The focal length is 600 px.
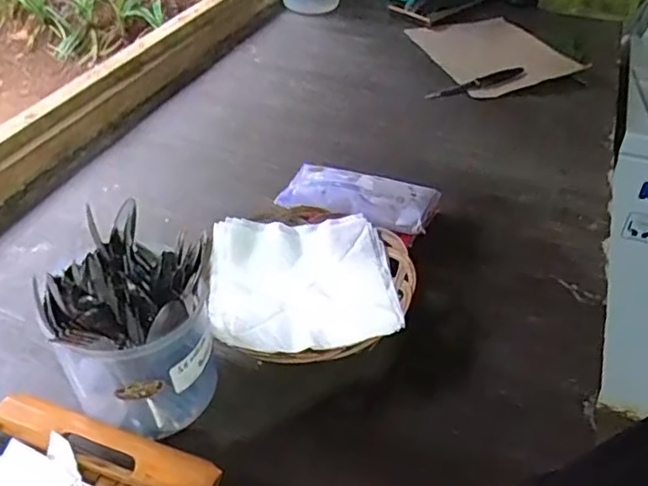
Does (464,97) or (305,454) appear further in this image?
(464,97)

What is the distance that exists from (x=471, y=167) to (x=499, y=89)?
10.49 inches

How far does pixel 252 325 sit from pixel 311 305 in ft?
0.251

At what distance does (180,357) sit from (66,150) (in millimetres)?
555

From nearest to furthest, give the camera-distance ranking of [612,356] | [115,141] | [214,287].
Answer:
[214,287]
[115,141]
[612,356]

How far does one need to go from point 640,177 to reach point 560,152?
1.312ft

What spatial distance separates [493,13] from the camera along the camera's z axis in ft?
4.583

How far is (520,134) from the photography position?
38.59 inches

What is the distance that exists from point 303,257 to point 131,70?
539 millimetres

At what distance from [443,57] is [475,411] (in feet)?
2.743

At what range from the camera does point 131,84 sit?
1032 millimetres

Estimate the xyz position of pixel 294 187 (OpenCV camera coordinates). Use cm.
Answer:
(-3.9, -7.4, 80.7)

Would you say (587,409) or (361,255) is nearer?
(587,409)

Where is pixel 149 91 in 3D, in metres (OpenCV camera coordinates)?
(-0.305, -0.264, 1.069)

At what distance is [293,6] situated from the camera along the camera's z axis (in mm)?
1458

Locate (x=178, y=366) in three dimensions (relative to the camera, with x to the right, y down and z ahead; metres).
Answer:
(-0.127, 0.108, 0.522)

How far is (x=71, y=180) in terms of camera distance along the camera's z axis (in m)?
0.916

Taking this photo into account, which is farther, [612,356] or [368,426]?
[612,356]

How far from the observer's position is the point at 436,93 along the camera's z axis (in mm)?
1124

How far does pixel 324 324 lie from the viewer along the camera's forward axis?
0.639 meters

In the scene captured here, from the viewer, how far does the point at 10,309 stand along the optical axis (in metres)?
0.700

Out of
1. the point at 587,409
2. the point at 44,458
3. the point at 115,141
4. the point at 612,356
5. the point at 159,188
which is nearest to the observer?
the point at 44,458

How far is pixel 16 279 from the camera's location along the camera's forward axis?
740 mm
